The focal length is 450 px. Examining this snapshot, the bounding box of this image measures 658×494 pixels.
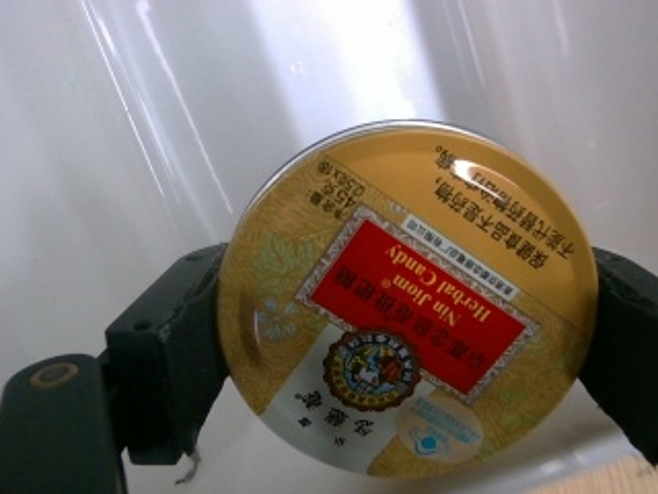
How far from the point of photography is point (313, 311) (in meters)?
0.077

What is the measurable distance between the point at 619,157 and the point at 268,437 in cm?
21.2

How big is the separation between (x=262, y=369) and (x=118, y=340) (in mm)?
25

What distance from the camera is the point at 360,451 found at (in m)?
0.083

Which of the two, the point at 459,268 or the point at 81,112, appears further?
the point at 81,112

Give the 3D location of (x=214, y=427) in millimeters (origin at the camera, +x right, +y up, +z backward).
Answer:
(-54, -86, -218)

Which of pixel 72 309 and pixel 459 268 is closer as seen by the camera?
pixel 459 268

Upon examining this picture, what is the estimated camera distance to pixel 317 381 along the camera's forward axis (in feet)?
0.262

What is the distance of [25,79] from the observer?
190 millimetres

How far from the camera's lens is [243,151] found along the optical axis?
195mm

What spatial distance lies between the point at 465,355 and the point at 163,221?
15.9 cm

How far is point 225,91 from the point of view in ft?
0.626

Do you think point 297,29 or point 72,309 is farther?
point 72,309

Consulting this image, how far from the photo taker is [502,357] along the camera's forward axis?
0.252 ft

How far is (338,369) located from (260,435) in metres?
0.160

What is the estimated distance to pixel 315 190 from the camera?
7.1 cm

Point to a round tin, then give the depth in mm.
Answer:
(406,299), 75 mm

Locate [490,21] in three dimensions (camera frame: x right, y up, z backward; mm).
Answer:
(69, 96, -185)
